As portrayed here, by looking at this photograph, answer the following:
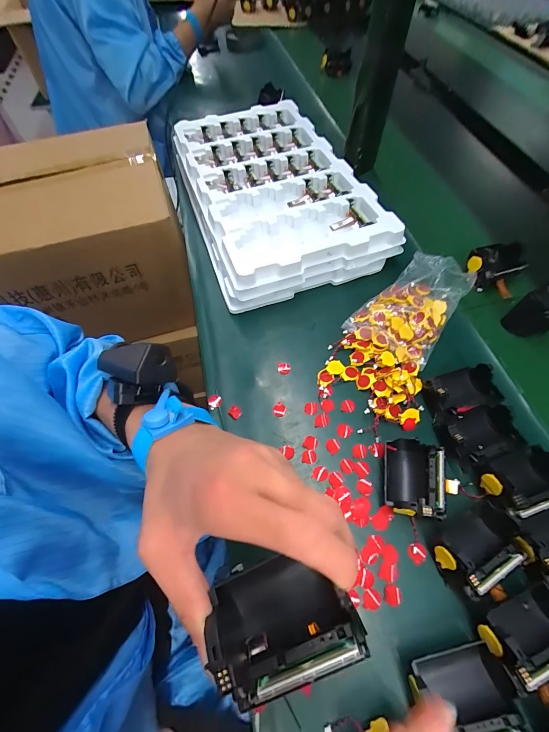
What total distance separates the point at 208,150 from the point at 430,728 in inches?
27.11

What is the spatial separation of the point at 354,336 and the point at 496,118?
2.462 feet

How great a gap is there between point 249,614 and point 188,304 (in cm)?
54.5

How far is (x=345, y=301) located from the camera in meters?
0.444

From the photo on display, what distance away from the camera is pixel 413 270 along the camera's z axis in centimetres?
44.6

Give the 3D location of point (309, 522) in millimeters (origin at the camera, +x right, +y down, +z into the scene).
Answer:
(16, 71, 143)

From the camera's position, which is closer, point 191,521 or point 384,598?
point 191,521

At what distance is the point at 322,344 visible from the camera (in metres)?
0.416

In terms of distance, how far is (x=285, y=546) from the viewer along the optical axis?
0.138 metres

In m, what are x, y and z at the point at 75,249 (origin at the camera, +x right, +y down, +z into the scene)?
(-0.295, -0.172, 0.465)

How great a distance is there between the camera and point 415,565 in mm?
299

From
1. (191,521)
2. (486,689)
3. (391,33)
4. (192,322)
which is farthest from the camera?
(192,322)

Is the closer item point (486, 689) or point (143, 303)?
point (486, 689)

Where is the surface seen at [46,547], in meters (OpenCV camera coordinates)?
(-0.142, 0.113, 0.196)

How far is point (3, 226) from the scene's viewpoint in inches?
22.36

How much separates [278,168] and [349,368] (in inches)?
14.28

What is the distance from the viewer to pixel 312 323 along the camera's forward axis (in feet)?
1.423

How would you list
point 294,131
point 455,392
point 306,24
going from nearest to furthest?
point 455,392 → point 294,131 → point 306,24

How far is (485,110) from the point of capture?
2.419ft

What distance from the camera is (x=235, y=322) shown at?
448 mm

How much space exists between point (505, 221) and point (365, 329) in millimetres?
545

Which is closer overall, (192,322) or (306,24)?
(192,322)

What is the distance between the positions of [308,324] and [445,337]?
176 mm
